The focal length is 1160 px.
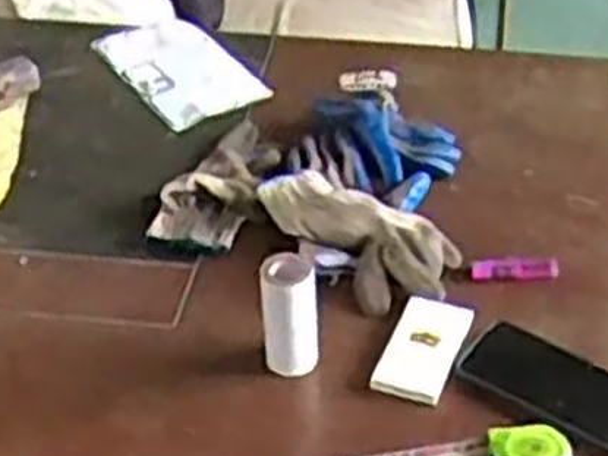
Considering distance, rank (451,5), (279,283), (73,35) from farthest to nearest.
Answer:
1. (451,5)
2. (73,35)
3. (279,283)

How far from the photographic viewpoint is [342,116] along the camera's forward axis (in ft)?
3.894

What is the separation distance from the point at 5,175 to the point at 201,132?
19.7 centimetres

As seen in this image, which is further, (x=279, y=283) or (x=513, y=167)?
(x=513, y=167)

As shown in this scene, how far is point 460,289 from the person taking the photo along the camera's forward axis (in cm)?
101.9

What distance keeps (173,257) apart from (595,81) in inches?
19.20

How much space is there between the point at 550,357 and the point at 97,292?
15.68 inches

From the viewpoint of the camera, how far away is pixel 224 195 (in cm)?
111.6

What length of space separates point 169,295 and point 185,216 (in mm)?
96

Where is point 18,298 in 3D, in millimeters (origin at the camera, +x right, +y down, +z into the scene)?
(-248, 62, 1046)

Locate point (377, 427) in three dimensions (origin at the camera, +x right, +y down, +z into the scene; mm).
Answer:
(57, 155, 898)

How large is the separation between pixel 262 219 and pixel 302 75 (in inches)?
9.78

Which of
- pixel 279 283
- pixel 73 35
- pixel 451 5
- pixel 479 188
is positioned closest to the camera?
pixel 279 283

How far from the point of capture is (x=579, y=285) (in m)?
1.005

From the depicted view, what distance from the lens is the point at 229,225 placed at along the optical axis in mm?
1088

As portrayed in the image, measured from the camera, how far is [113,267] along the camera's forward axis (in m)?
1.065

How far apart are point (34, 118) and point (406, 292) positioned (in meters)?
0.477

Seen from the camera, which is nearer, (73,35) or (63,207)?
(63,207)

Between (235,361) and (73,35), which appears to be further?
(73,35)

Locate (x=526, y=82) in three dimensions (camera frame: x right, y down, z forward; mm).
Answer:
(234, -153, 1220)

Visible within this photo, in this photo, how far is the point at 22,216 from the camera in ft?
3.747

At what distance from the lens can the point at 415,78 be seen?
1.274 meters

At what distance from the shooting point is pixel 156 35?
1.394m
